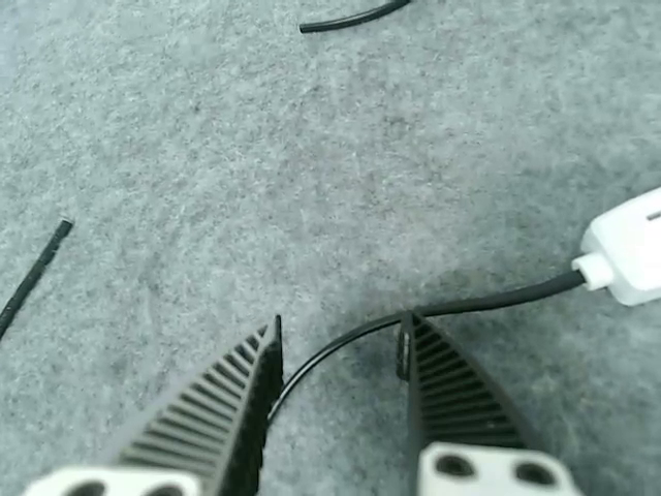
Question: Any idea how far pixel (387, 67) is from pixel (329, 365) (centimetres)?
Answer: 14.3 centimetres

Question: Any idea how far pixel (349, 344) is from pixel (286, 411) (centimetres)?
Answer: 3.3 centimetres

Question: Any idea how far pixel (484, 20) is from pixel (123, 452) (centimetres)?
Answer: 23.0 centimetres

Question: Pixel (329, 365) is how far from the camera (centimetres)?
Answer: 17.0 centimetres

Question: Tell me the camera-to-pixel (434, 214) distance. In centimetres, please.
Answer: 18.5 centimetres

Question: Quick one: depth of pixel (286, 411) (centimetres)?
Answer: 16.8 centimetres

